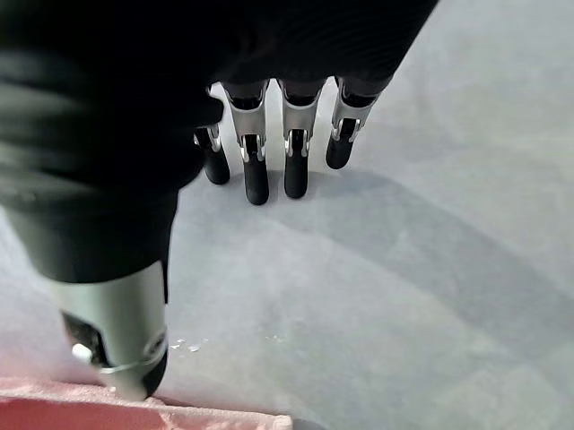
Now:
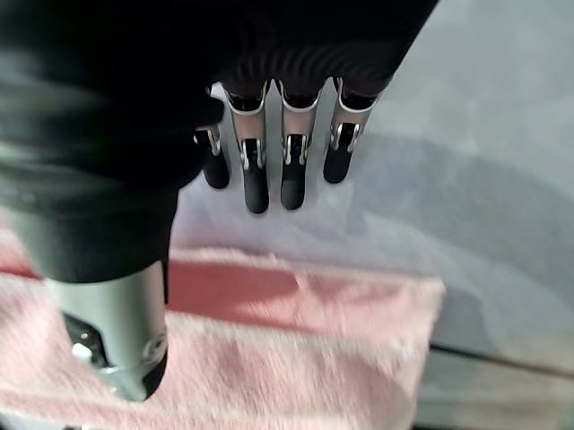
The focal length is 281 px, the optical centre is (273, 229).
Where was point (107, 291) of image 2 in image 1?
on the gripper
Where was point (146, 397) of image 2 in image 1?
on the gripper
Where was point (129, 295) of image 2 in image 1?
on the gripper
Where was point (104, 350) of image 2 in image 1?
on the gripper
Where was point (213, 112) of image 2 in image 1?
on the gripper
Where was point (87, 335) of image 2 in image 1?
on the gripper
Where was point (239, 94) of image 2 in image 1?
on the gripper
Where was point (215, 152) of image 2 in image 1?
on the gripper
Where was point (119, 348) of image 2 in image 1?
on the gripper
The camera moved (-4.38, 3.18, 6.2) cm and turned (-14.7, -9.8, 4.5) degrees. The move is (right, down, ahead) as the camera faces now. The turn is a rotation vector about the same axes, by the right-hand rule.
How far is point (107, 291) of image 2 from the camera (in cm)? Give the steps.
Match in image 1: it moves with the camera, so can't triangulate
Depth ~ 6.2 cm
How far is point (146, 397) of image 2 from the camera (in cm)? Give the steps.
Match in image 1: it moves with the camera, so can't triangulate
Depth ~ 9.8 cm
